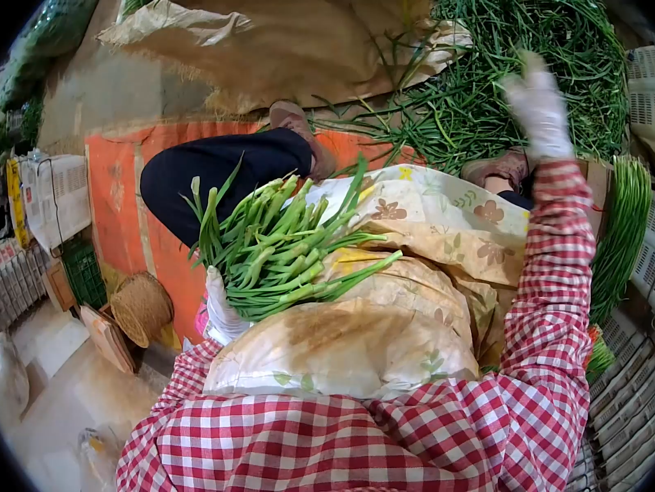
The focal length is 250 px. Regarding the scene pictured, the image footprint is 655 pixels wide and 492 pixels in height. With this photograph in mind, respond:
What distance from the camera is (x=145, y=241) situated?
2.967 ft

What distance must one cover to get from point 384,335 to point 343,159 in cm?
50.4

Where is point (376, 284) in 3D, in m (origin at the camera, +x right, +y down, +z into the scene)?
(0.055, 0.044, 0.277)

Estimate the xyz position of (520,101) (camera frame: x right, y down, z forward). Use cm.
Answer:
(22.7, -17.4, 19.4)

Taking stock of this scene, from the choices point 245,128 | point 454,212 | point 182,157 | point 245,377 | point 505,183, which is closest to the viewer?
point 245,377

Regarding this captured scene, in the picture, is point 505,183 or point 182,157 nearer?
point 182,157

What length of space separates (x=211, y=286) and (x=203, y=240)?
0.094 meters

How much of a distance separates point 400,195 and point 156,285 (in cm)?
109.7

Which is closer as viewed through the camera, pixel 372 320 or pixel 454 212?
pixel 372 320

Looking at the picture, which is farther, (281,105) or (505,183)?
(281,105)

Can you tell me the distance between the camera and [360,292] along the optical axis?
0.924 feet

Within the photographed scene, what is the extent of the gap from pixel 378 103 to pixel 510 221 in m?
0.415

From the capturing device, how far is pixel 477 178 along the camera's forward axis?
50.1cm

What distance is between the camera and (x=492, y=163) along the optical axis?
0.492m

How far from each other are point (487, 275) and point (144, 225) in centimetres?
118.8

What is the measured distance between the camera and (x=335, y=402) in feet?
0.456

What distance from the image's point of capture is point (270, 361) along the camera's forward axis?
0.620 ft

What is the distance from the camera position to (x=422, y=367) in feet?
0.552

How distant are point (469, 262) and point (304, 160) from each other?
0.404 meters

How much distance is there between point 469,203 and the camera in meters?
0.456

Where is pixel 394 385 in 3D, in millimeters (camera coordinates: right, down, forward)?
(51, 107, 166)

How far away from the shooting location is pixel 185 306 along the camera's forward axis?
1003mm

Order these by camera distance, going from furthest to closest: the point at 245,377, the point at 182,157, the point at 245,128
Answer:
the point at 245,128 > the point at 182,157 > the point at 245,377
